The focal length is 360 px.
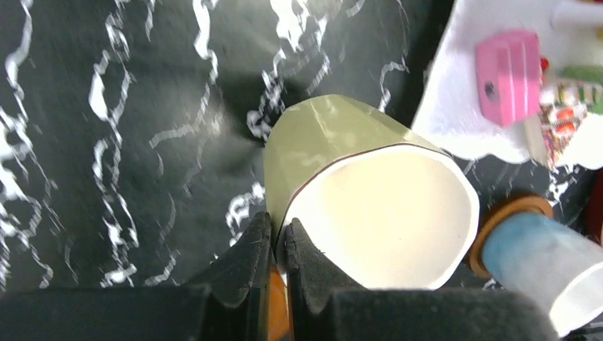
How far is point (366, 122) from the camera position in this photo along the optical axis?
0.153 metres

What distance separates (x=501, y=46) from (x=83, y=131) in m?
0.290

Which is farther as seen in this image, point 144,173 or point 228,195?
point 228,195

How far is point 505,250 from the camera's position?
367 mm

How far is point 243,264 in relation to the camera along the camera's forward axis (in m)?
0.090

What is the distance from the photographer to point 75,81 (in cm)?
20.4

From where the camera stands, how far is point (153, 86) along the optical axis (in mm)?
220

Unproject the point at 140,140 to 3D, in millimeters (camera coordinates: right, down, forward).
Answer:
(-106, -20, 232)

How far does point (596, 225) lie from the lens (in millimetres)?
434

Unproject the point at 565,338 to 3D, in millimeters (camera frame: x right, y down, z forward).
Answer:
(435, 277, 603)

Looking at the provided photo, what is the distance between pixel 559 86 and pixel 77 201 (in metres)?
0.365

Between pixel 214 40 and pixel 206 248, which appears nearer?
pixel 214 40

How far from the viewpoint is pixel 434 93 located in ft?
0.918

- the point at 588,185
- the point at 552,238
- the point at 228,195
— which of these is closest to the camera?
the point at 228,195

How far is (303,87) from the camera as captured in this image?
0.836 feet

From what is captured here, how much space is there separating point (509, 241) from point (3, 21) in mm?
437

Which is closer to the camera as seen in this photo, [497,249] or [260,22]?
[260,22]

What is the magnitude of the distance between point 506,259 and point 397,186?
0.261m

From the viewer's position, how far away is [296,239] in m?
0.110

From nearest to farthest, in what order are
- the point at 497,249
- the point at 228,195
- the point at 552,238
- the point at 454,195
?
the point at 454,195, the point at 228,195, the point at 552,238, the point at 497,249

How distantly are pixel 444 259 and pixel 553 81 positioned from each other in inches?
8.63

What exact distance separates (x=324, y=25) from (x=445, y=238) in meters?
0.157

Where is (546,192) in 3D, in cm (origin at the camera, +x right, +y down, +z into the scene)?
(27.0, 2.5, 40.7)
